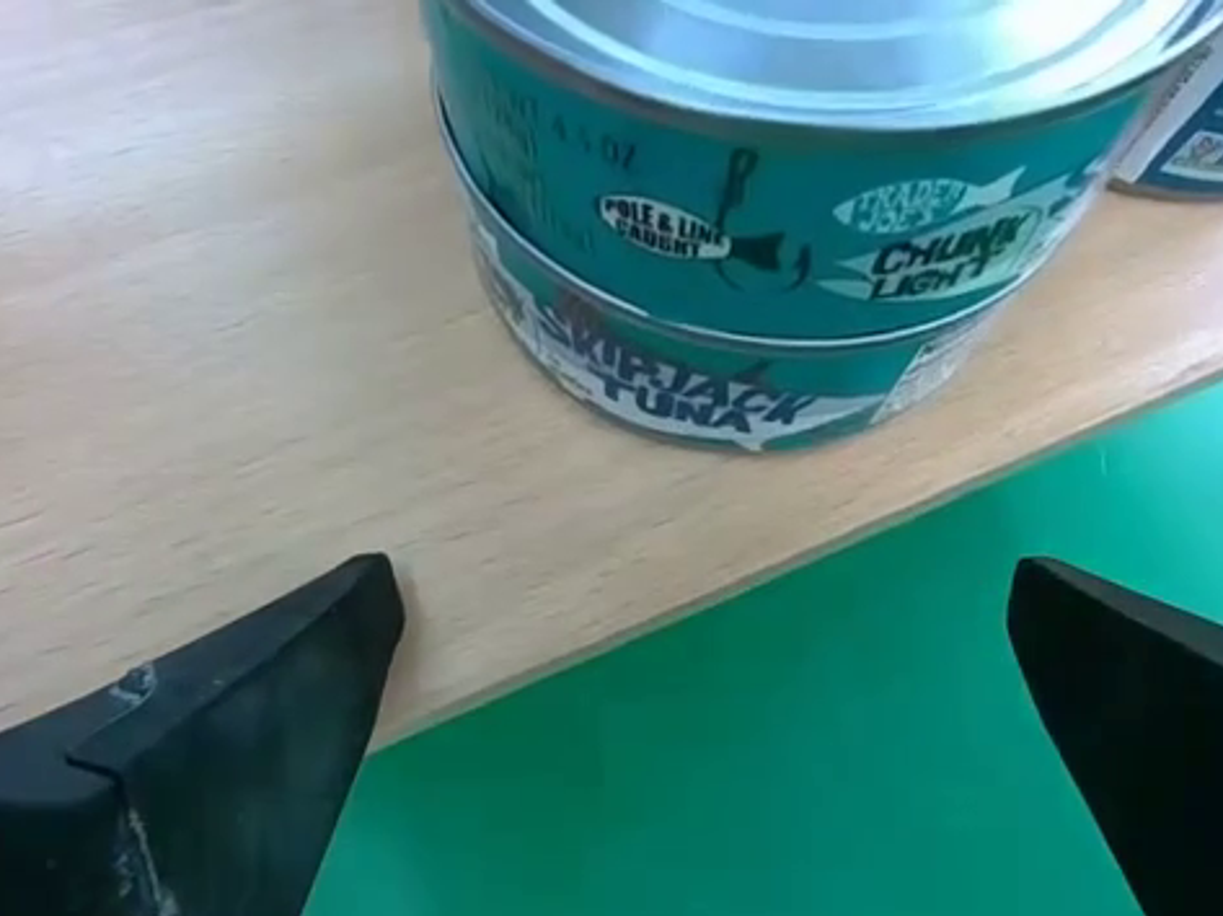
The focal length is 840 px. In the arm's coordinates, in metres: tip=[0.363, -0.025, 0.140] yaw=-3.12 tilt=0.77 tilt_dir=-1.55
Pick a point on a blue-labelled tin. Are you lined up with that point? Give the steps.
Blue-labelled tin: pixel (805, 169)
Going straight down, the gripper lands at: (722, 622)
Gap right in the picture ≈ 0.002 m
Gap up in the picture ≈ 0.023 m
Picture right, in the arm's axes = (cos(yaw), sin(yaw)) = (cos(-3.12), sin(-3.12)) = (-1.000, -0.022)
Picture up, in the arm's axes = (-sin(yaw), cos(yaw)) = (0.022, -1.000)
Move = gap right × picture right + gap up × picture up = 0.002 × (-1.000, -0.022) + 0.023 × (0.022, -1.000) = (-0.001, -0.023) m
Target = tip + move = (0.363, -0.025) + (-0.001, -0.023) = (0.362, -0.048) m
Distance to move = √((-0.001)² + (-0.023)²) = 0.023 m
Lined up (within 0.02 m)? 0.023 ≥ 0.02, so no
